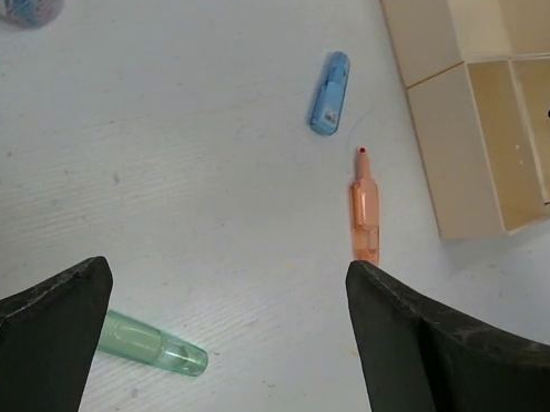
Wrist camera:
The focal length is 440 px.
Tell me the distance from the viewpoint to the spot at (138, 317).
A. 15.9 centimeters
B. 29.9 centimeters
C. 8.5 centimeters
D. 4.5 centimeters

B. 29.9 centimeters

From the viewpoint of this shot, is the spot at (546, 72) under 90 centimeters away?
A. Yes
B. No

A. Yes

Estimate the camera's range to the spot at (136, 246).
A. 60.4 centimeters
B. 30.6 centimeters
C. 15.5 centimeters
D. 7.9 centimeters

B. 30.6 centimeters

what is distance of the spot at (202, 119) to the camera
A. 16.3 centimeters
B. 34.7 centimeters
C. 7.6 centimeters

B. 34.7 centimeters

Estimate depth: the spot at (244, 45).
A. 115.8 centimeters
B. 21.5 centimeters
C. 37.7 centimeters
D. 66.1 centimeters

C. 37.7 centimeters

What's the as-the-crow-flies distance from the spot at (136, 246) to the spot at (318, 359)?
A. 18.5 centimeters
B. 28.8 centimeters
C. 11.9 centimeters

A. 18.5 centimeters

